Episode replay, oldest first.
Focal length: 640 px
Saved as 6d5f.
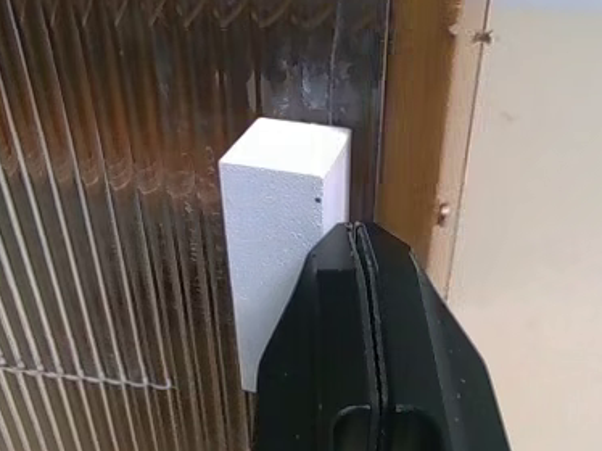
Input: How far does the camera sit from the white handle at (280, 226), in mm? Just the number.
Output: 101
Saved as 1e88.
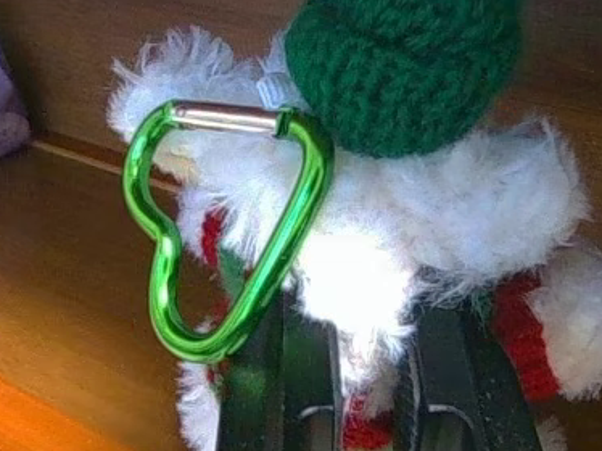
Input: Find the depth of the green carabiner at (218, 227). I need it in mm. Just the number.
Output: 97
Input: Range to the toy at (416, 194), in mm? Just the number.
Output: 85
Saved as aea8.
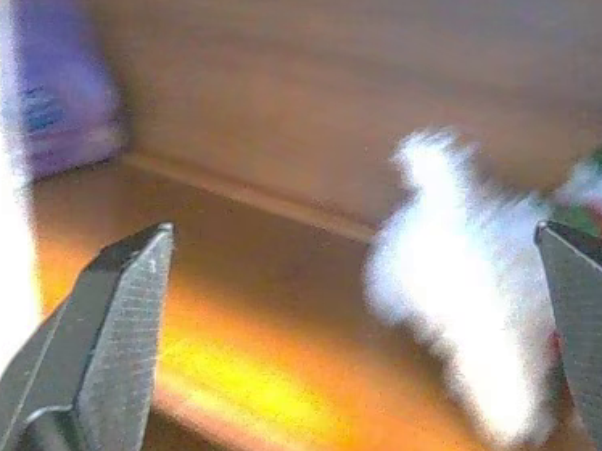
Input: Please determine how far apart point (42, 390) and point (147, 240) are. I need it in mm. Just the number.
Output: 37
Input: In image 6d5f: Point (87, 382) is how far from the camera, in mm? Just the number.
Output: 160
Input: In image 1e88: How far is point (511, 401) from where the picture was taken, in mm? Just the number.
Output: 76
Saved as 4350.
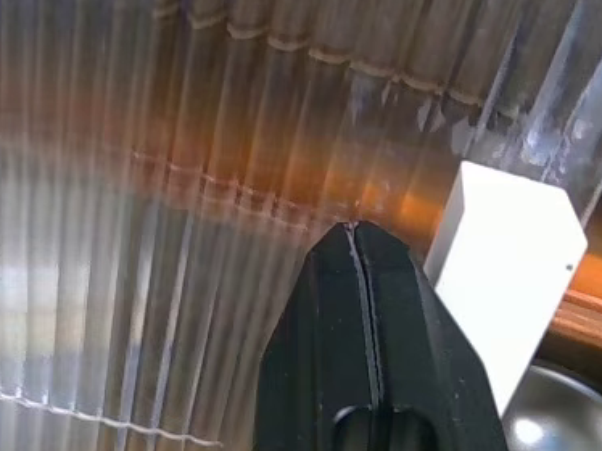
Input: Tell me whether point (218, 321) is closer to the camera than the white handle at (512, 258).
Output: No
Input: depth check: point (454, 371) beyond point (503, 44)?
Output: No
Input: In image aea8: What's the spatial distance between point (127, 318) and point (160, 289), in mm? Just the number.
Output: 17
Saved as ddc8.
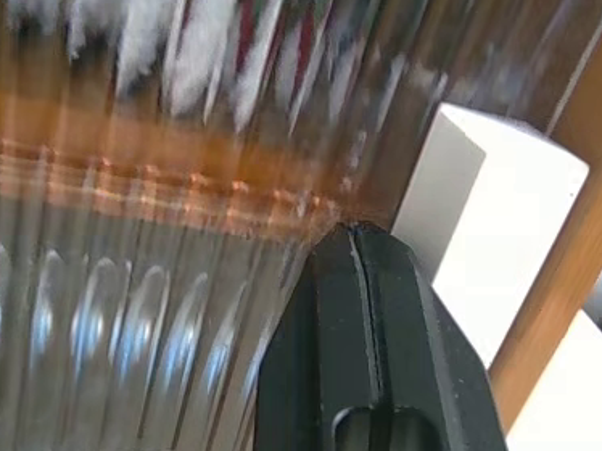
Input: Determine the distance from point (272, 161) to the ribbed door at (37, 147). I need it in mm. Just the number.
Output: 43
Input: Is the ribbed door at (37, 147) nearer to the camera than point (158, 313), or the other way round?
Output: ribbed door at (37, 147)
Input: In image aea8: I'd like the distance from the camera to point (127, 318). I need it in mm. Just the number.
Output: 89
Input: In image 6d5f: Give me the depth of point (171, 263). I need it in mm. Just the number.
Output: 132
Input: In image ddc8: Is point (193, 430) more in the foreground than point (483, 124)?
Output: No
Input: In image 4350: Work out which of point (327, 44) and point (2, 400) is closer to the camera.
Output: point (327, 44)
